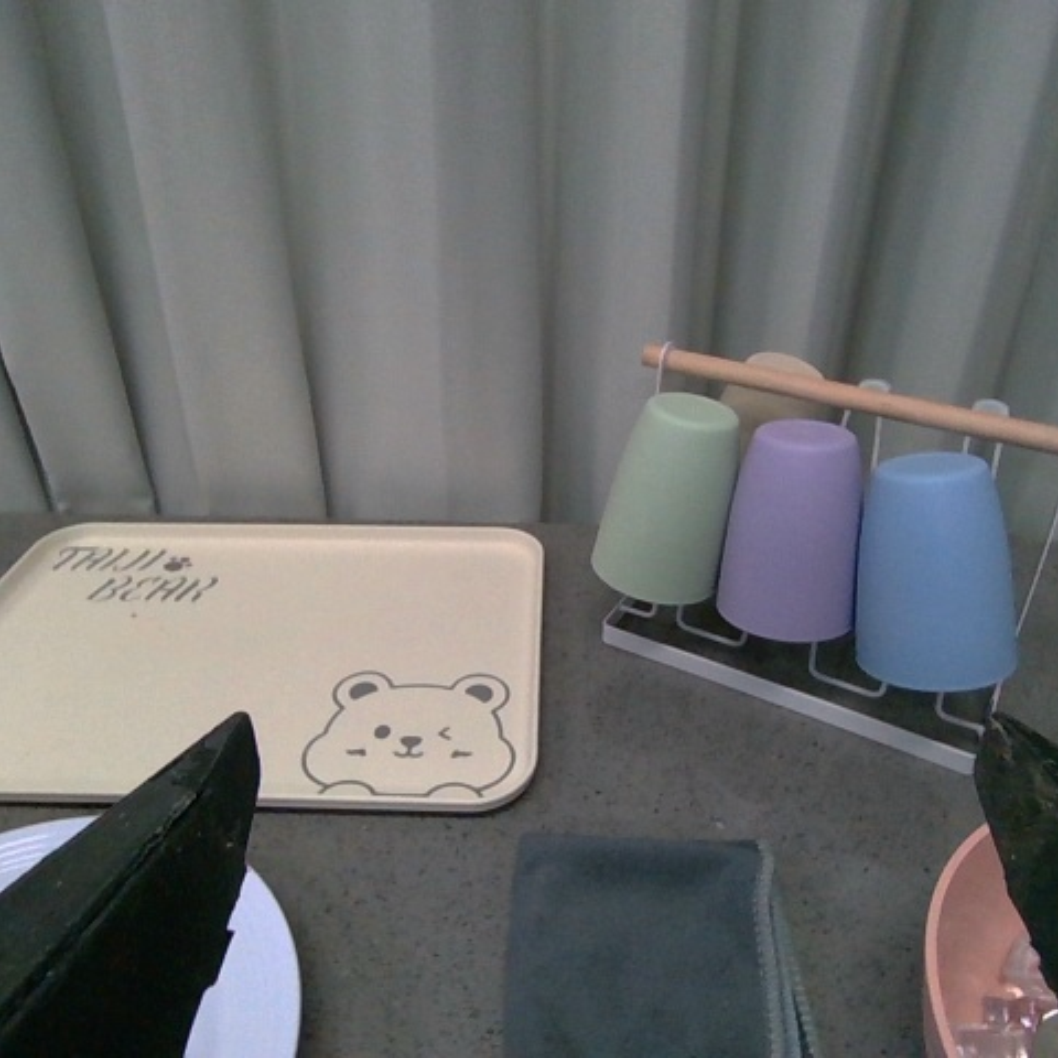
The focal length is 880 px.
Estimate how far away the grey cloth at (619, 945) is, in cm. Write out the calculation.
Real span: about 12.0 cm
Edge pixels: (510, 945), (787, 945)
Span in pixels = 787 - 510 = 277 px
Depth = focal length * real span / span in pixels = 880 * 12.0 / 277 = 38.1 cm
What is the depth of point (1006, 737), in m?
0.10
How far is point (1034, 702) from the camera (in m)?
0.53
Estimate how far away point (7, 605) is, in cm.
61.7
